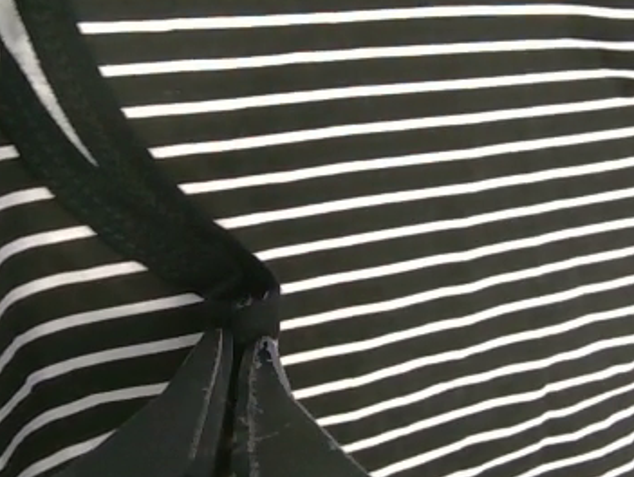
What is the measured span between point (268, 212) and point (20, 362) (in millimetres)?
68

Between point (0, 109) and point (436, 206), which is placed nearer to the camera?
point (0, 109)

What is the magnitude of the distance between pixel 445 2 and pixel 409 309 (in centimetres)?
8.4

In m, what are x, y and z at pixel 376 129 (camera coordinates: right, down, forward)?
(0.015, -0.029, 0.186)

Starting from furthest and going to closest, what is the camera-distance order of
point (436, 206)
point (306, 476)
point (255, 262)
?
point (436, 206) > point (255, 262) > point (306, 476)

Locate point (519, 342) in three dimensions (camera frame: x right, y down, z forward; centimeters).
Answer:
(6.1, 3.1, 21.7)

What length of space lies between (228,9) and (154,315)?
7.6 centimetres

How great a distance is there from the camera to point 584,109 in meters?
0.214

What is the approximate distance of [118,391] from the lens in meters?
0.170

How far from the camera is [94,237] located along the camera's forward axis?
0.163m

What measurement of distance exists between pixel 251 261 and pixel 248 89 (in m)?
0.042

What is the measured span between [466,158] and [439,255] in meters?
0.028

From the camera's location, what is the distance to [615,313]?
0.760 ft

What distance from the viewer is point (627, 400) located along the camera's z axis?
0.240 metres

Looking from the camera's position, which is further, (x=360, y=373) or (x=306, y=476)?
(x=360, y=373)

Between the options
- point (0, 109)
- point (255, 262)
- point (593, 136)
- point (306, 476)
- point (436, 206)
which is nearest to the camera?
point (306, 476)

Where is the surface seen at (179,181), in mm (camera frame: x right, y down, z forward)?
(-33, -14, 168)

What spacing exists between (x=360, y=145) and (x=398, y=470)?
0.116 metres

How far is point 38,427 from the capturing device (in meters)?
0.162

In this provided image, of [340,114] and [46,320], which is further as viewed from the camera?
[340,114]

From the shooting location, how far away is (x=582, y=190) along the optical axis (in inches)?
8.61

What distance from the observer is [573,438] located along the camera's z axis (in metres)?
0.234

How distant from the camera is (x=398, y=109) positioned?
0.188 metres
